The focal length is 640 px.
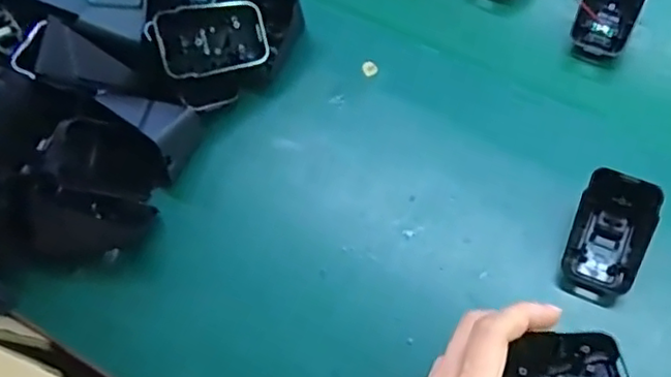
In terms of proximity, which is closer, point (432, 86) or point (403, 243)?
point (403, 243)

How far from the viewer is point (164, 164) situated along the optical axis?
17.01 inches

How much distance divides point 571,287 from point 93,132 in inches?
12.39

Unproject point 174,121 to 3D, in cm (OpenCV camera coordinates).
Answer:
(-10.3, -4.4, 43.8)

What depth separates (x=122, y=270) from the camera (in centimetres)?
42.7

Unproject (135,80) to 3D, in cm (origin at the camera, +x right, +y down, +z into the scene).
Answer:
(-13.6, -7.6, 46.9)

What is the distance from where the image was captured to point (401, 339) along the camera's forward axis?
1.256ft

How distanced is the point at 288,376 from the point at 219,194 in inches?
4.97

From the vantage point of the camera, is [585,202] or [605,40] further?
[605,40]

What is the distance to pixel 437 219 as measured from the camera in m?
0.410

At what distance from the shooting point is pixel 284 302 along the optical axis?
409 mm

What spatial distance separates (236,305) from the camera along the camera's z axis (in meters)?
0.411

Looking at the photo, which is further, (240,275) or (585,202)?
(240,275)

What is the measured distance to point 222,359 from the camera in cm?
40.1

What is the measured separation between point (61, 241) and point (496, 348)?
0.280 meters

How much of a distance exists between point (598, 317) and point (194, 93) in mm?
300

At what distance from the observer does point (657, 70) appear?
1.465ft

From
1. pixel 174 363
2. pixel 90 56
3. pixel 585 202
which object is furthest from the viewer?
pixel 90 56

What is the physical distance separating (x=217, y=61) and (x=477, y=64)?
186 millimetres

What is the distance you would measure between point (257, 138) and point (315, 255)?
94 millimetres

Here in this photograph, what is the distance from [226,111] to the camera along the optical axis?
0.458m

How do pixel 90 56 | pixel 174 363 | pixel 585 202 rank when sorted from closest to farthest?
pixel 585 202
pixel 174 363
pixel 90 56

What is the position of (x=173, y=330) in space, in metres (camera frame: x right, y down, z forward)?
(-0.095, 0.084, 0.410)
